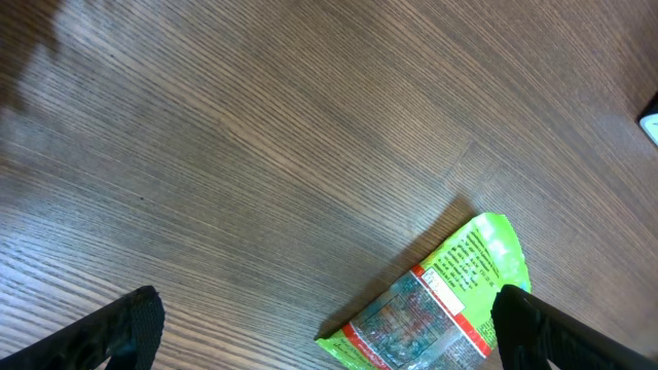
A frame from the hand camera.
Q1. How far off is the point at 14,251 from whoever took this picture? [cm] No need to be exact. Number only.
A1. 20

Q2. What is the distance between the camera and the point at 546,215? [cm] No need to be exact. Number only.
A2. 31

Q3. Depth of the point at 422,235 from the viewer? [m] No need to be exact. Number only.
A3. 0.27

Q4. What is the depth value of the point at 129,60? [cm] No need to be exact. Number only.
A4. 19

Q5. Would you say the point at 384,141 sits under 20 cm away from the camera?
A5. no

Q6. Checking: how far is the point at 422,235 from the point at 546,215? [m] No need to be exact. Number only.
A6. 0.13

